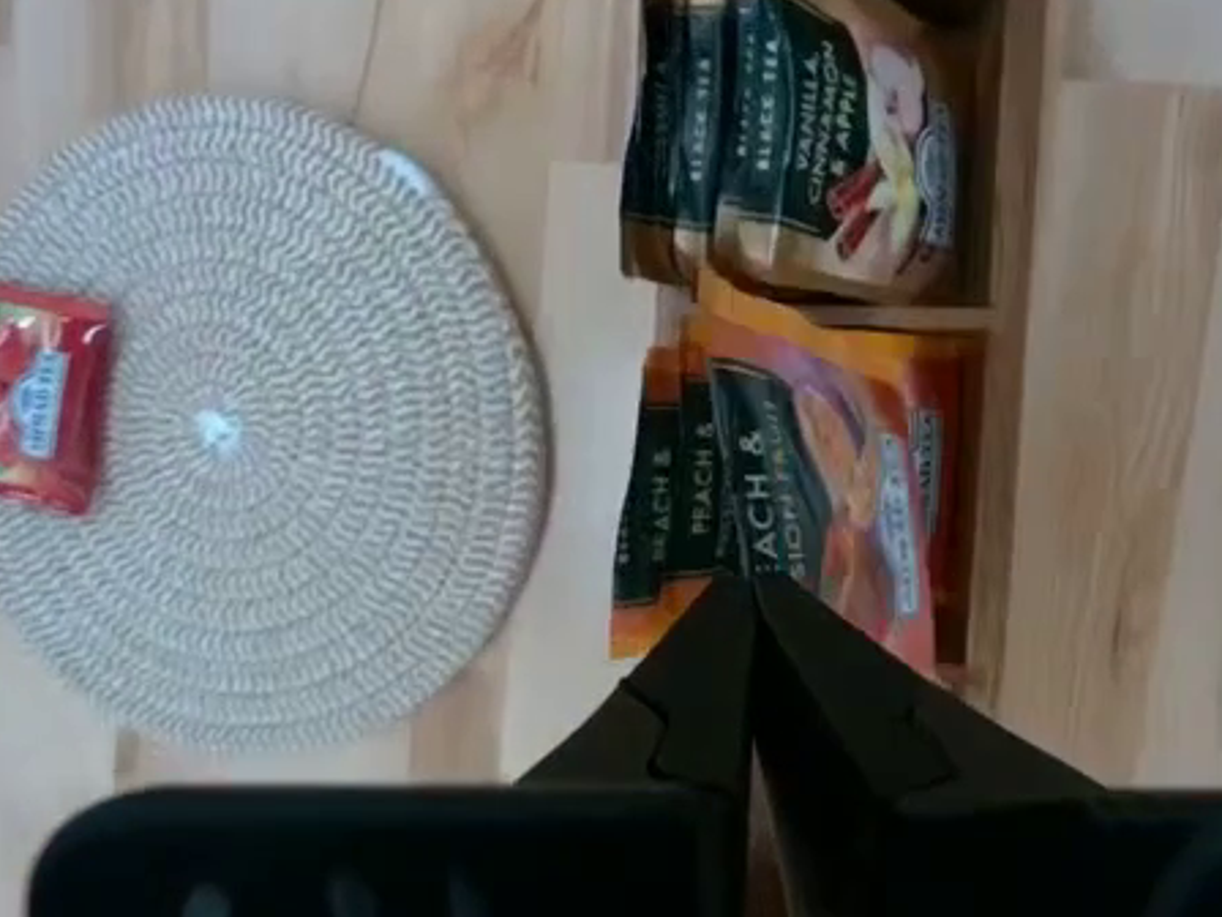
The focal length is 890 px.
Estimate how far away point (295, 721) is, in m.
0.264
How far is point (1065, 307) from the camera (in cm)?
22.5
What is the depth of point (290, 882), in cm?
3.5
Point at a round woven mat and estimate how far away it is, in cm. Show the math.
Pixel: (244, 413)
Edges: (241, 750), (278, 101)
Span in pixels = √((278 − 241)² + (750 − 101)²) = 650 px
Physical span ≈ 19.1 cm
Depth = focal length × physical span ÷ span in pixels = 890 × 19.1 ÷ 650 = 26.2 cm
